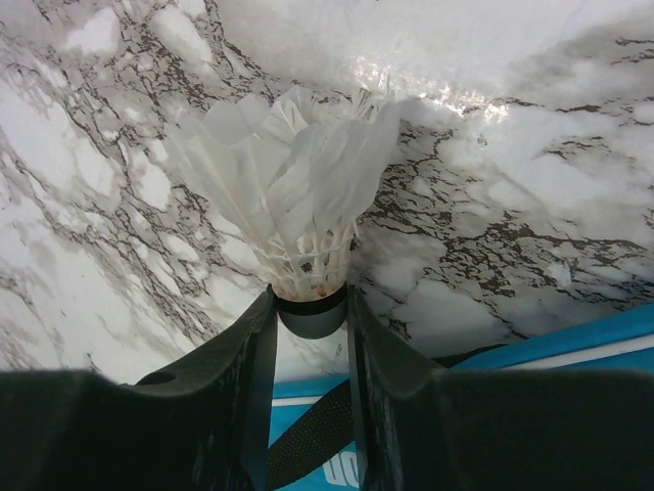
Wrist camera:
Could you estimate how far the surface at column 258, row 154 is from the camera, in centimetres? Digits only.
10.6

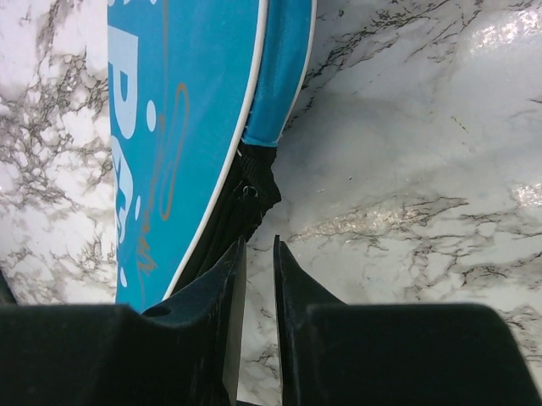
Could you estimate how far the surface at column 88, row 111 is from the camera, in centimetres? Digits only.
35.5

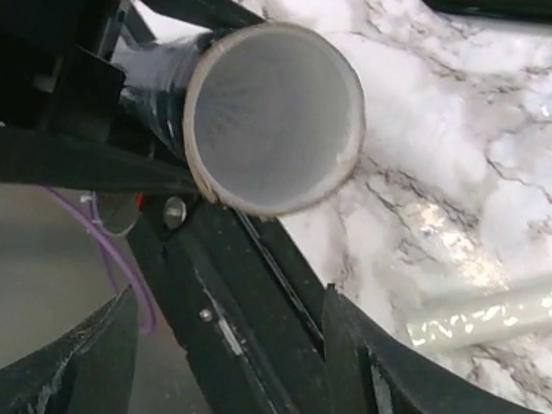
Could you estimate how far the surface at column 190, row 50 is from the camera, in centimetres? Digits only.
24.0

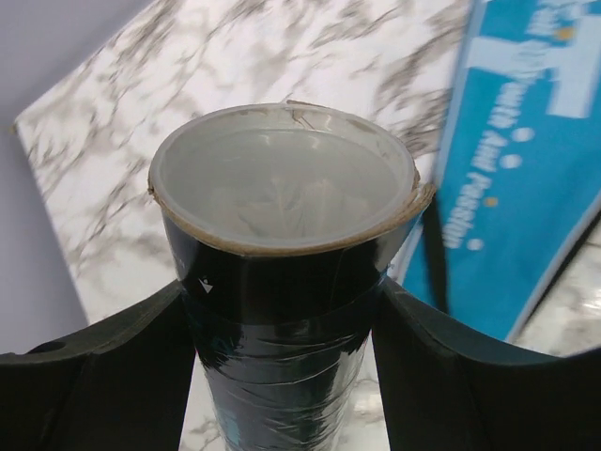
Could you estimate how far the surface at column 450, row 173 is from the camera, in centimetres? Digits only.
32.4

